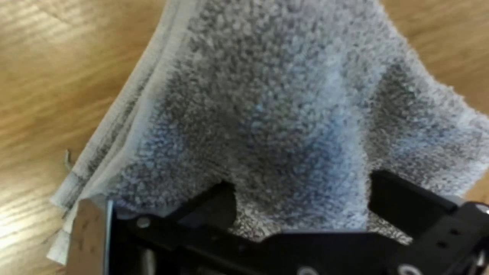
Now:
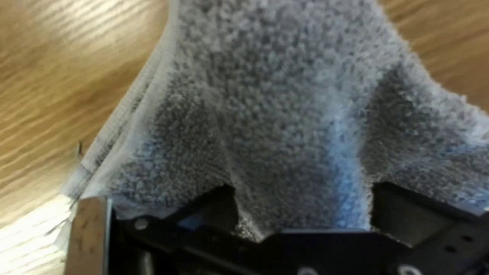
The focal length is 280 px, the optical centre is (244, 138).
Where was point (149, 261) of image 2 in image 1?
on the gripper
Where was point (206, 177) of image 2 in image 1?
moved
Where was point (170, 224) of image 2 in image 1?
on the gripper
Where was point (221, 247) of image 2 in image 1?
on the gripper
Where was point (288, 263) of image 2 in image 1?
on the gripper
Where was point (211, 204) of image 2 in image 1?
on the gripper
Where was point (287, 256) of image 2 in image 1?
on the gripper
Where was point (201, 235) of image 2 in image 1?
on the gripper
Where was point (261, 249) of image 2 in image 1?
on the gripper
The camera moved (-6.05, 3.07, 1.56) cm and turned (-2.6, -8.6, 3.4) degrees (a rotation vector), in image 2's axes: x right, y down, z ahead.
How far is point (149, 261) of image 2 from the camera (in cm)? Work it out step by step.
Same point in image 1: it moves with the camera, so can't triangulate
Depth ≈ 8.6 cm
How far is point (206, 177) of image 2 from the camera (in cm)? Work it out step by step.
Same point in image 1: it moved, so can't triangulate
Depth ≈ 12.9 cm
